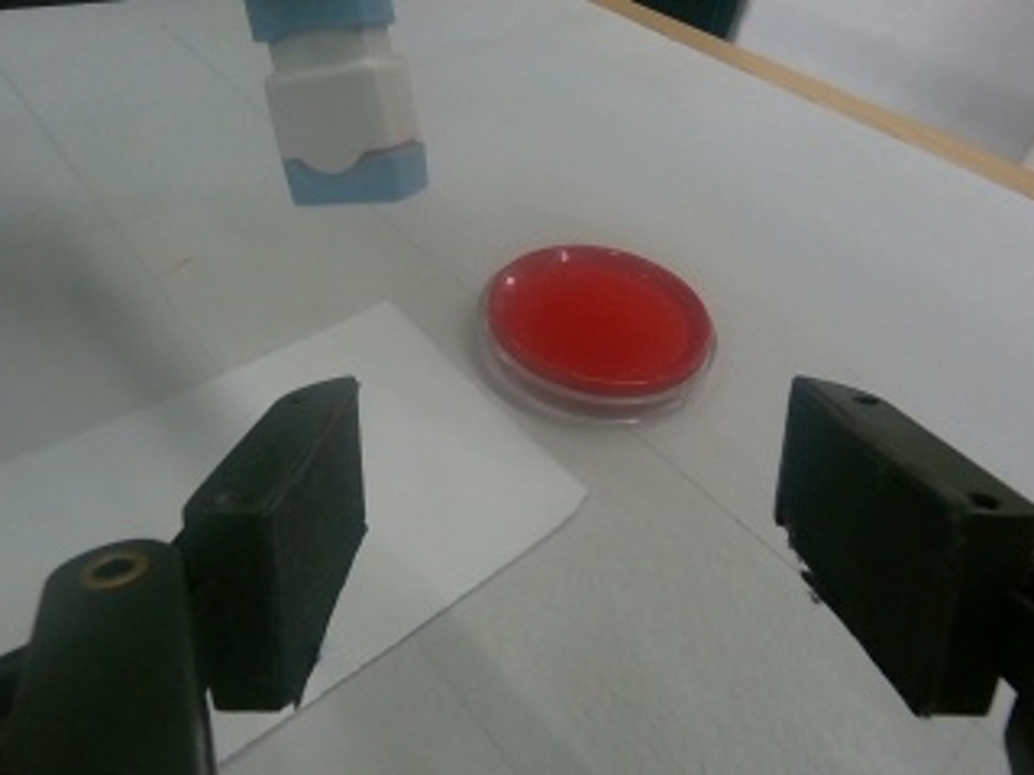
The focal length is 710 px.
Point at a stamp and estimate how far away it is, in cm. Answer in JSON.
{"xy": [340, 98], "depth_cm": 12.4}
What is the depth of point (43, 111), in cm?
32.4
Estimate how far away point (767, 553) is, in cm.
19.0
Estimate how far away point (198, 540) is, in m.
0.07
